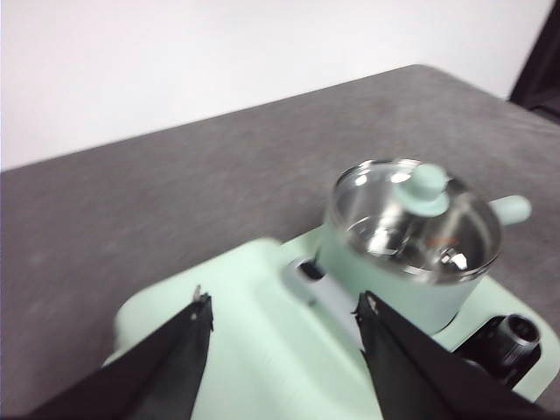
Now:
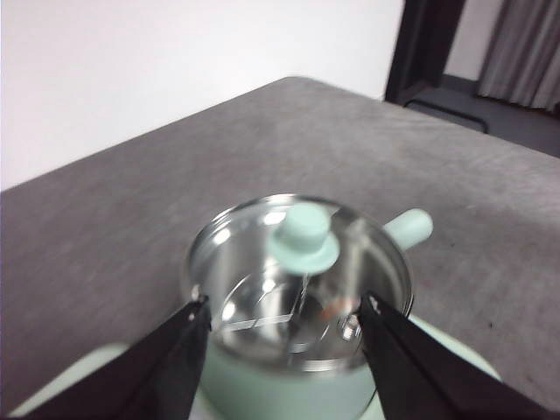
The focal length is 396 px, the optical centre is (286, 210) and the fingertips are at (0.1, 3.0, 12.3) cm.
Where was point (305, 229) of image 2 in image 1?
[428, 182]
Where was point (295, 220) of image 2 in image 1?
[421, 175]
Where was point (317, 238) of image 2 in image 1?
[435, 190]
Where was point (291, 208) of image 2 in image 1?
[419, 167]
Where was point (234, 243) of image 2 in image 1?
[366, 189]
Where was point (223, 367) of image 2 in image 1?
[351, 258]
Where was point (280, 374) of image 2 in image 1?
[389, 271]
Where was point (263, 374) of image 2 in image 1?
[377, 269]
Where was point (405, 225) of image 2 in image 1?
[507, 205]
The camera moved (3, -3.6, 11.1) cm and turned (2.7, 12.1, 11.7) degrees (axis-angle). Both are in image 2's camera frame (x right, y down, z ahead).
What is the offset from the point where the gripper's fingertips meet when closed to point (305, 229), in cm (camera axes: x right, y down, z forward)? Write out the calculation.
Match in image 1: (428, 182)
Lens distortion: small
With the camera's turn undone = (428, 182) rotated by (-2.7, -12.1, -11.7) degrees = (333, 183)
Shift in y = 183 - 229 = -46 px
Pixels from centre = 183 - 210 = -27 px
Depth = (focal length · move down - pixels from centre · move ahead) / shift = (396 · (-3.6) - (-27) · 11.1) / (-46) = (-1425.6 - (-299.7)) / (-46) = -1125.9 / (-46) = 24.5 cm
Right of the camera = (x - centre x) · depth / focal length = (305 - 286) · 24.5 / 396 = 1.2 cm
Down from the camera = (y - centre y) · depth / focal length = (229 - 210) · 24.5 / 396 = 1.2 cm
From the fingertips = (right, down, depth) - fingertips = (1.2, 1.2, 24.5) - (0.1, 3.0, 12.3) = (1.1, -1.8, 12.2) cm
Would the fingertips close on that exact spot? no
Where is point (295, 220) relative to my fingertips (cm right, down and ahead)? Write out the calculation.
Match in image 1: (421, 175)
Lens distortion: small
With the camera's turn undone = (421, 175) rotated by (-2.7, -12.1, -11.7) degrees = (325, 178)
Shift in y = 178 - 220 = -42 px
Pixels from centre = 178 - 210 = -32 px
Depth = (focal length · move down - pixels from centre · move ahead) / shift = (396 · (-3.6) - (-32) · 11.1) / (-42) = (-1425.6 - (-355.2)) / (-42) = -1070.4 / (-42) = 25.5 cm
Right of the camera = (x - centre x) · depth / focal length = (295 - 286) · 25.5 / 396 = 0.6 cm
Down from the camera = (y - centre y) · depth / focal length = (220 - 210) · 25.5 / 396 = 0.6 cm
From the fingertips = (right, down, depth) - fingertips = (0.6, 0.6, 25.5) - (0.1, 3.0, 12.3) = (0.5, -2.4, 13.2) cm
Would the fingertips close on that exact spot? no
